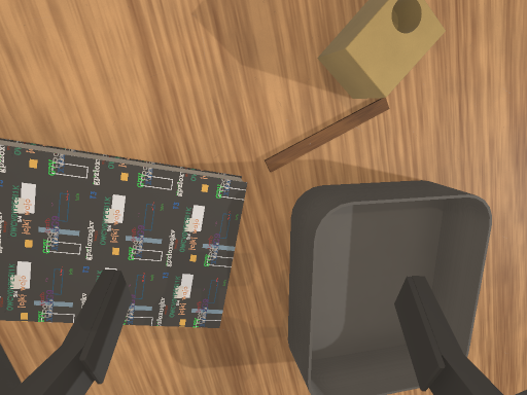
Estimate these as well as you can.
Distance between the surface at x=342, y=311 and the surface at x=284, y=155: 8in
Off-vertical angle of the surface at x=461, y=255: 0°
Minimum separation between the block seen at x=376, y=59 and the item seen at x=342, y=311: 3in
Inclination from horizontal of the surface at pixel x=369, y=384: 90°
